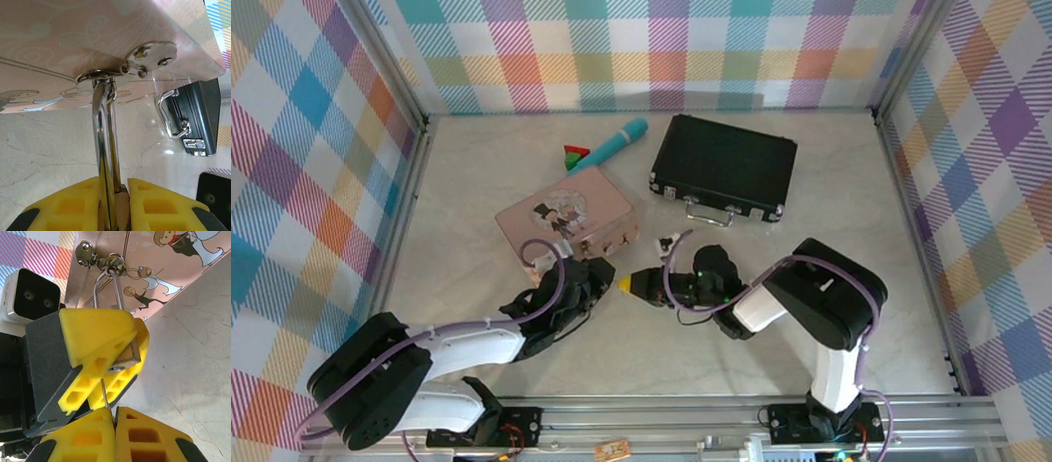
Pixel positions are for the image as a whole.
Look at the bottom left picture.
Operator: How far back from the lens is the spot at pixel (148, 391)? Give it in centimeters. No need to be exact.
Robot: 24 centimetres
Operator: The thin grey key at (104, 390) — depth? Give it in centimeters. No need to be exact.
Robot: 12 centimetres
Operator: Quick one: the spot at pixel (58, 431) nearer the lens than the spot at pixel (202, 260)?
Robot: yes
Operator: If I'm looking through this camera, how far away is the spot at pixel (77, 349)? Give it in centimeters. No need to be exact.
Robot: 9 centimetres
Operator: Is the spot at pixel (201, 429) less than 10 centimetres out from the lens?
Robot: no
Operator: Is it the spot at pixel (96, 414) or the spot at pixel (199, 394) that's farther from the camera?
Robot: the spot at pixel (199, 394)
